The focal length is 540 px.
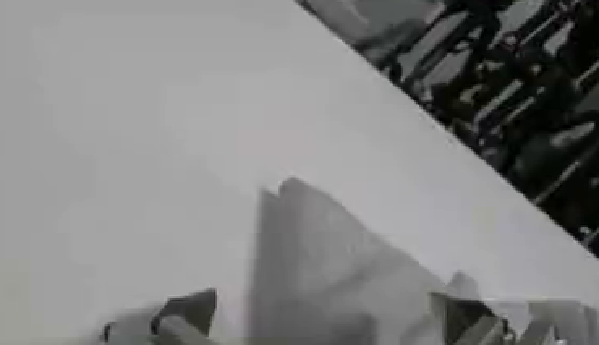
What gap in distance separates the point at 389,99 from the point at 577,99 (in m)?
1.146

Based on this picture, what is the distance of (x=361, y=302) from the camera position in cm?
30.2

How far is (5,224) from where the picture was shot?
183 millimetres

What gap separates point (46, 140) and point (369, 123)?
323 millimetres

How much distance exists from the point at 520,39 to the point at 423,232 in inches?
28.79

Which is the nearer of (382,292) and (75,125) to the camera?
(75,125)

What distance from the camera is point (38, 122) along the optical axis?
0.222 m

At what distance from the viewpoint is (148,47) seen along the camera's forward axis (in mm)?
316

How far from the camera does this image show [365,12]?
3.332ft

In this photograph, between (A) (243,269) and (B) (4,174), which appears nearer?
(B) (4,174)

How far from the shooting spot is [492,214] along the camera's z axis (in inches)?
22.73

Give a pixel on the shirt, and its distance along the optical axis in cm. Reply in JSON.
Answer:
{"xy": [339, 268], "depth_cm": 30.8}

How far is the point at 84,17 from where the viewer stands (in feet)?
0.956

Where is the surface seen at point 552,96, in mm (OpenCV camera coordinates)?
(640, -192, 1357)

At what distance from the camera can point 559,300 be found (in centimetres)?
52.6

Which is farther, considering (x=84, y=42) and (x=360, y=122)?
(x=360, y=122)

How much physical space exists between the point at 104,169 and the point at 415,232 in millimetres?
255

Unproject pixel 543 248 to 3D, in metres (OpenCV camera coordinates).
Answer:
(0.282, 0.088, 0.622)
